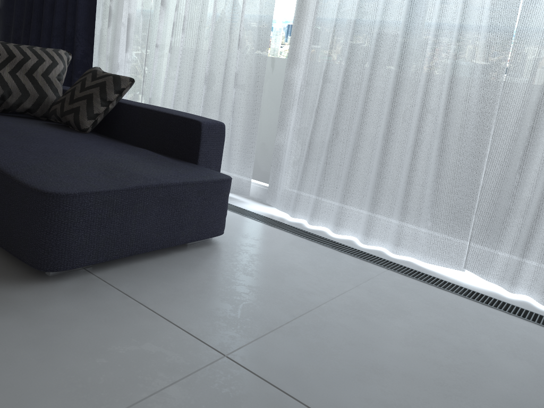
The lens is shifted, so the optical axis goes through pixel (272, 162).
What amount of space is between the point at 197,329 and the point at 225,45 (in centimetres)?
205

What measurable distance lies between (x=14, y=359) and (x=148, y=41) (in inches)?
105

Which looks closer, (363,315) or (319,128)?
(363,315)

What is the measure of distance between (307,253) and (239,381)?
3.35ft

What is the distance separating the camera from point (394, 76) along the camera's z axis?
2.20m

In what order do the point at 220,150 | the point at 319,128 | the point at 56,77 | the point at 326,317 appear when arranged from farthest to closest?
1. the point at 56,77
2. the point at 319,128
3. the point at 220,150
4. the point at 326,317

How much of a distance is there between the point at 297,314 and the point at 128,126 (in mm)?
1470

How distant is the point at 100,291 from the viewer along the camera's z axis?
1.45m

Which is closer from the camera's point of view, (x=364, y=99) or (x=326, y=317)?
(x=326, y=317)

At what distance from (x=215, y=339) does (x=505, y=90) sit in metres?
1.51

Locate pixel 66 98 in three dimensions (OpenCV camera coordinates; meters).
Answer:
(-1.11, -0.34, 2.54)

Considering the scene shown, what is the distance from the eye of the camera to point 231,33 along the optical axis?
9.46ft

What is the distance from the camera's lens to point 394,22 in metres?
2.25

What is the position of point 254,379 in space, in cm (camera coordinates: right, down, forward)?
(-4, 52, 113)

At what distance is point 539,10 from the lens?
1.87 metres

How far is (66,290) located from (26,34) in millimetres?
3604

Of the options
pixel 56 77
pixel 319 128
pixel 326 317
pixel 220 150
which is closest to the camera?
pixel 326 317

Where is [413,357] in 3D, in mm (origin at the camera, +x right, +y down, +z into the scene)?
(405, 560, 1343)

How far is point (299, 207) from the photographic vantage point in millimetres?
2574

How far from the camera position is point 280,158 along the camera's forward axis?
2653mm

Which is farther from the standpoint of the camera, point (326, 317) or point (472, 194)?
point (472, 194)

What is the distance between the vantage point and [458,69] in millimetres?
2023

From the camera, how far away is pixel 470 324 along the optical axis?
1.62 m
